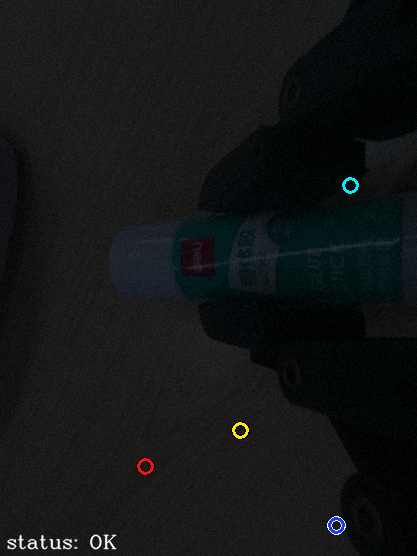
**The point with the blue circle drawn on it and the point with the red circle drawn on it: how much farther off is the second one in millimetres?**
42

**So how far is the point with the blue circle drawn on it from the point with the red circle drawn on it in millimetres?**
78

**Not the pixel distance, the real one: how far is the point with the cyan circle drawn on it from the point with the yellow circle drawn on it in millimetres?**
89

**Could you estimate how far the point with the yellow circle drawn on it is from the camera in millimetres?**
128

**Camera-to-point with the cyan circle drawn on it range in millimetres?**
78

